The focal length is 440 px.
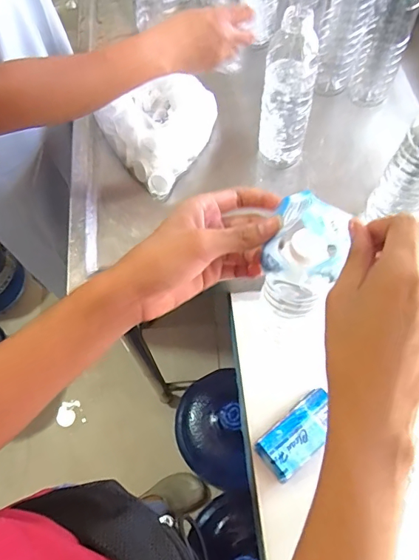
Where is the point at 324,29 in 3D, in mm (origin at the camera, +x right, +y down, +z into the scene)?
(164, -360, 641)

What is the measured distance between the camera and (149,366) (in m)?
1.182

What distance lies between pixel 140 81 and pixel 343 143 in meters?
0.349

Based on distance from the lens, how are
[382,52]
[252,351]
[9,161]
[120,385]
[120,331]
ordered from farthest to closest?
1. [120,385]
2. [9,161]
3. [382,52]
4. [252,351]
5. [120,331]

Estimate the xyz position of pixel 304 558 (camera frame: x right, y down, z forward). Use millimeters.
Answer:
(52, 153, 241)

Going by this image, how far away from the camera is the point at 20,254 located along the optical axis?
0.882 meters

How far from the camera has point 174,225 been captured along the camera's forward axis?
328 mm

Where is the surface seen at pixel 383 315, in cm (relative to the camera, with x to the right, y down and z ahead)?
(9.6, 2.0, 24.7)

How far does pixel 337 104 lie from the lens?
703 mm

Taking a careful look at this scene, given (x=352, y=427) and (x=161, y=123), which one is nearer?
(x=352, y=427)

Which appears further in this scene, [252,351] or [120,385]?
[120,385]

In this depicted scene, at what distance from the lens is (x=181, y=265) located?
0.310 meters

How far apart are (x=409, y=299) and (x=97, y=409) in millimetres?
1237

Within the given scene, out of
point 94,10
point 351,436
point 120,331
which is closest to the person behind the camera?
point 351,436

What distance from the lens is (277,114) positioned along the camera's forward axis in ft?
1.871

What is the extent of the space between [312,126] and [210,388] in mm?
581

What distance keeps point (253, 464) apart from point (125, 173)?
17.38 inches

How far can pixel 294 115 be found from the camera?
566 millimetres

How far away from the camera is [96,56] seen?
514 mm

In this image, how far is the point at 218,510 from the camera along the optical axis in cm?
89.5

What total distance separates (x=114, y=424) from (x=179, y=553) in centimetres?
97.4

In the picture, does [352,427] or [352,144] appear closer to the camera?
[352,427]

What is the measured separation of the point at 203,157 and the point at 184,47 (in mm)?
155
